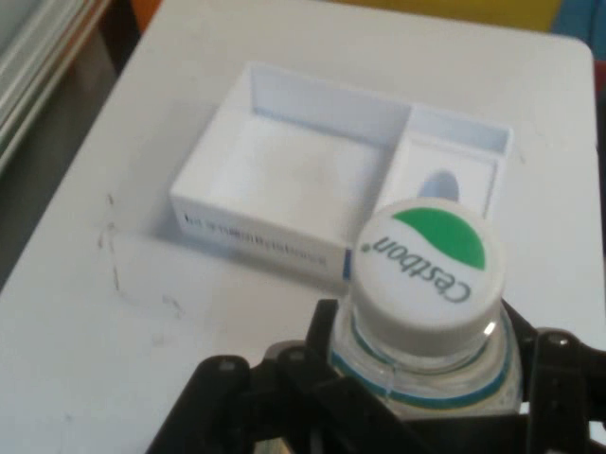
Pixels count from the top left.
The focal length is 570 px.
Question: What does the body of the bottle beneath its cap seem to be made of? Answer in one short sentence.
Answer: It seems to be made of clear plastic.

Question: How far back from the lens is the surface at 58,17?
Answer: about 82.4cm

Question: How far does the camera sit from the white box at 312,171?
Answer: about 66.0cm

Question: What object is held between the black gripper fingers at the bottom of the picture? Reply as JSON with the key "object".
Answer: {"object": "bottle"}

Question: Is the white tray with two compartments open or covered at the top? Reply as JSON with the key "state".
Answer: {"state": "open"}

